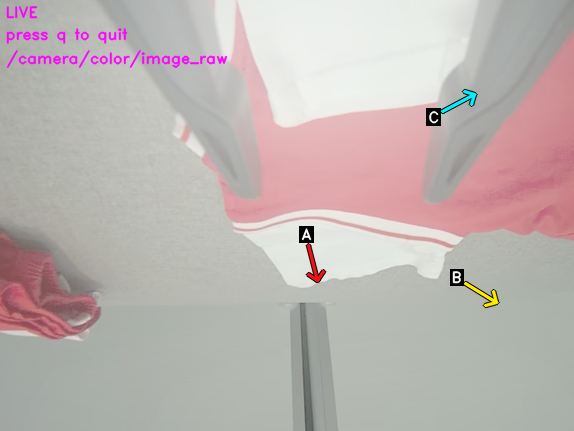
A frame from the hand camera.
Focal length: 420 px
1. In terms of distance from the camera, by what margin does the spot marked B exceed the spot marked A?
About 399 millimetres.
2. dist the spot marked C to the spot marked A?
About 298 millimetres.
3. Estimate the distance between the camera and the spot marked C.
About 71 millimetres.
